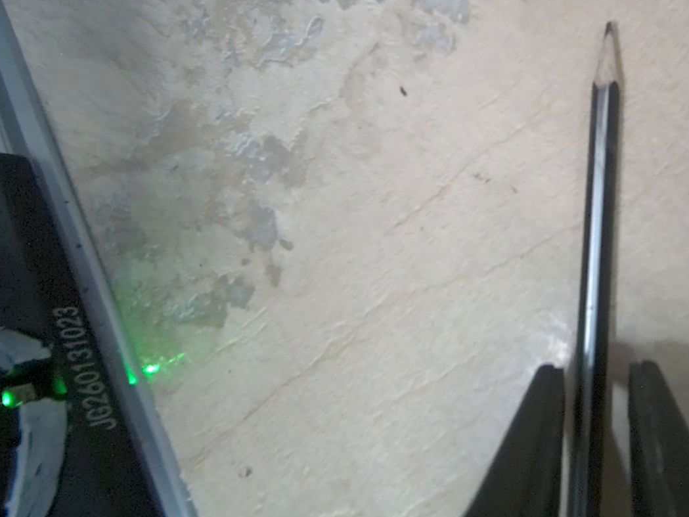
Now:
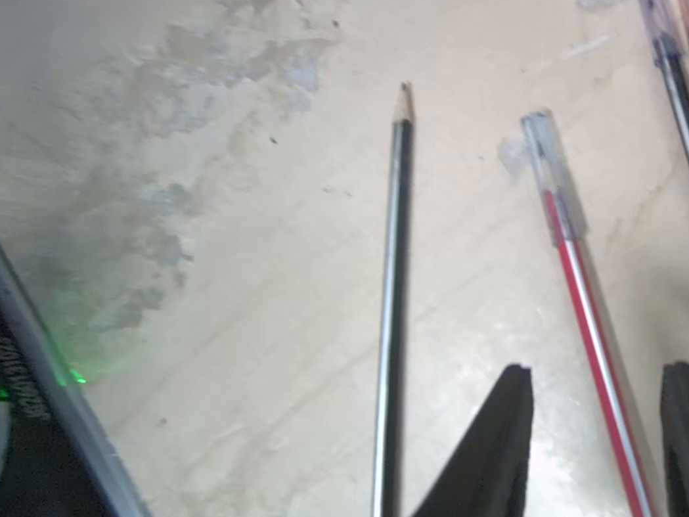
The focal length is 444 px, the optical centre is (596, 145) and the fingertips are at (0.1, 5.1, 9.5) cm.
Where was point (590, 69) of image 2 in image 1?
out of view
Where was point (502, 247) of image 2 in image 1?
out of view
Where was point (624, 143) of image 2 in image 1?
out of view
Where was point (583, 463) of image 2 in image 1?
out of view
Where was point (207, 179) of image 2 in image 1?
[311, 135]
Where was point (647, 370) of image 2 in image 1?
out of view
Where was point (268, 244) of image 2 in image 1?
[392, 246]
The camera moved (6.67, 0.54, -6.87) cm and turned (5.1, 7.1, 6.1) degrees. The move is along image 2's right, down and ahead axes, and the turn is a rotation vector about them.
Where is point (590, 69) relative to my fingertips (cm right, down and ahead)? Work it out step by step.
In image 1: out of view, so can't triangulate
Estimated depth ≈ 17.6 cm
Right of the camera ≈ -0.2 cm
Down from the camera ≈ -2.8 cm
Offset = (right, down, depth) - fingertips = (-0.2, -2.8, 17.6) - (0.1, 5.1, 9.5) = (-0.3, -7.9, 8.1) cm
Between the fingers? no
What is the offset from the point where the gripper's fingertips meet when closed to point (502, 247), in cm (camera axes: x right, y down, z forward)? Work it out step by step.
In image 1: out of view, so can't triangulate
Estimated depth ≈ 16.4 cm
Right of the camera ≈ -3.5 cm
Down from the camera ≈ 3.5 cm
Offset = (right, down, depth) - fingertips = (-3.5, 3.5, 16.4) - (0.1, 5.1, 9.5) = (-3.6, -1.6, 6.9) cm
Between the fingers? no
